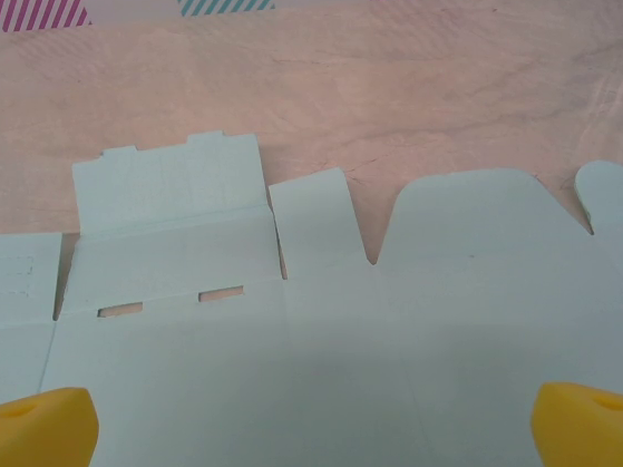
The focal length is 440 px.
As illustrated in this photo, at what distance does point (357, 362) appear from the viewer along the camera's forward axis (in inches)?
6.60

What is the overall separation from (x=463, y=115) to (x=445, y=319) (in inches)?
5.62

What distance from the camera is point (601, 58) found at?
0.296 metres

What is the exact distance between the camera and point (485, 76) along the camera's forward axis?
0.958 ft

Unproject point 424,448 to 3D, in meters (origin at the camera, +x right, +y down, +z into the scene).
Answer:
(0.038, 0.073, 0.146)

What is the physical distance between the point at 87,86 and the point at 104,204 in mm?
145

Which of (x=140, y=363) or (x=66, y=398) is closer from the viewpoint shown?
(x=66, y=398)

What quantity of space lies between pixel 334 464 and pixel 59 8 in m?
0.453

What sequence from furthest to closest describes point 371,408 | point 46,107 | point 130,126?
point 46,107
point 130,126
point 371,408

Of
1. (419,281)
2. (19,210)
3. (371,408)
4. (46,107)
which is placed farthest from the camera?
(46,107)

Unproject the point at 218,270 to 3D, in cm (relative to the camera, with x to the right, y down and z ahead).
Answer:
(-4.3, 1.7, 20.2)

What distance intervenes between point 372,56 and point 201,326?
235 mm

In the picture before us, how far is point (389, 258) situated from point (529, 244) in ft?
0.210

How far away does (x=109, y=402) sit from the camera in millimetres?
163

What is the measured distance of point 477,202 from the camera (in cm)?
21.8

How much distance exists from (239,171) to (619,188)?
0.190 meters

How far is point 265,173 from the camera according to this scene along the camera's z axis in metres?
0.244

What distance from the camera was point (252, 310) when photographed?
0.186 metres

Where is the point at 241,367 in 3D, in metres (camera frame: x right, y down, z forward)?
(-0.027, 0.052, 0.169)

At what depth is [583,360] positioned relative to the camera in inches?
6.37

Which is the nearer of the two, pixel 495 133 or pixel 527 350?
pixel 527 350

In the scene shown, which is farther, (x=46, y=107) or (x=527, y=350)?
(x=46, y=107)

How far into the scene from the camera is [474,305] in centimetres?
18.0
